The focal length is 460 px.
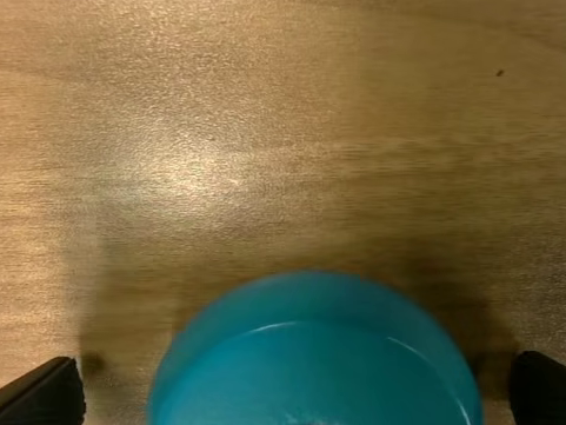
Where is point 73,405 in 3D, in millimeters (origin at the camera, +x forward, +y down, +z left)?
(76, 32, 35)

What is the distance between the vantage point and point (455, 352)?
8.4cm

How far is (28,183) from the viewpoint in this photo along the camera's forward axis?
0.090m

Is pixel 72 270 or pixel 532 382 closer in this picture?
pixel 532 382

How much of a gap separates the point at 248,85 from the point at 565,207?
63 millimetres

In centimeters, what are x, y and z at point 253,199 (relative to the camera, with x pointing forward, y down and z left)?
(8.8, -0.2, 0.6)

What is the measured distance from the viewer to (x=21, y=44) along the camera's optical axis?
8.4 cm

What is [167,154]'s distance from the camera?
0.087 metres

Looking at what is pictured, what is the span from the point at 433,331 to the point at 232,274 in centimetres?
4.0

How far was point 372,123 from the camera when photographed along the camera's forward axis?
0.275 feet

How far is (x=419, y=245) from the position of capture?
0.291ft

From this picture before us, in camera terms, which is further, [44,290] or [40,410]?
[44,290]

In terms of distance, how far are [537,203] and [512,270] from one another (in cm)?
1.4

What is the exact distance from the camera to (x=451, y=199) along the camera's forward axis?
86mm

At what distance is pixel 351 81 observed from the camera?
8.2cm

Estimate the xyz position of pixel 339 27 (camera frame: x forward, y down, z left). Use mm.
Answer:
(80, -32, -10)

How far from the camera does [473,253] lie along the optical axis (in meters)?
0.089

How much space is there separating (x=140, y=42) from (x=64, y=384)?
59 millimetres

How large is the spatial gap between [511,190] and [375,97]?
0.102 feet

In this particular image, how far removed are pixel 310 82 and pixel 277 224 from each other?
27 mm
